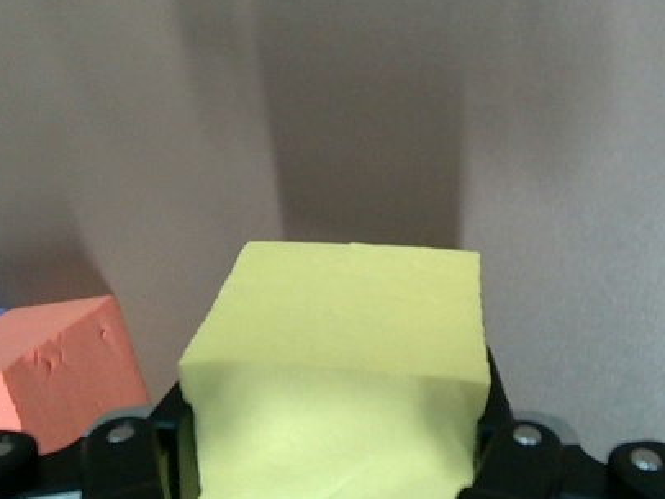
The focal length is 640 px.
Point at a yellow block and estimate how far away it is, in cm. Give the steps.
Position in the image: (336, 378)
Edges: (184, 391), (487, 391)
Apparent size = 487 - 184 = 303 px
Physical size ≈ 6.0 cm
Depth = focal length × physical size / apparent size = 640 × 6.0 / 303 = 12.7 cm
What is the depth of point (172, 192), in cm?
25.2
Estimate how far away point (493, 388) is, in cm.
13.5
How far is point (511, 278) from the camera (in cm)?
22.3
